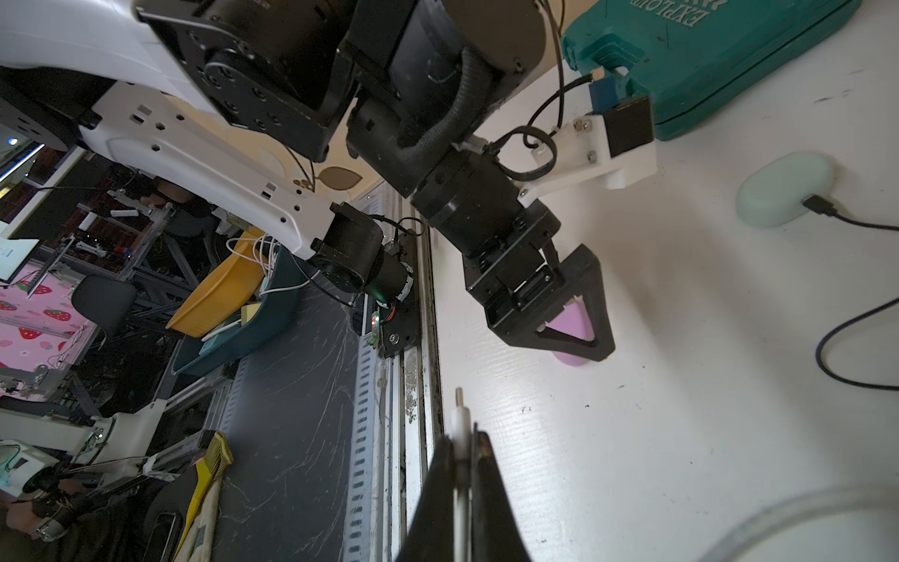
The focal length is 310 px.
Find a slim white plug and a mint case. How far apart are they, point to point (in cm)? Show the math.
Slim white plug: at (460, 418), depth ~ 9.3 cm
Mint case: at (783, 190), depth ~ 24.1 cm
Offset across the image ~ 26.9 cm
Depth offset = 24.1 - 9.3 = 14.8 cm
Straight-line distance = sqrt(offset across the image**2 + depth offset**2) = sqrt(26.9**2 + 14.8**2) = 30.7 cm
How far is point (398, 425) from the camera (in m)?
0.368
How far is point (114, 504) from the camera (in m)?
0.667
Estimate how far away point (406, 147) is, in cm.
17.4
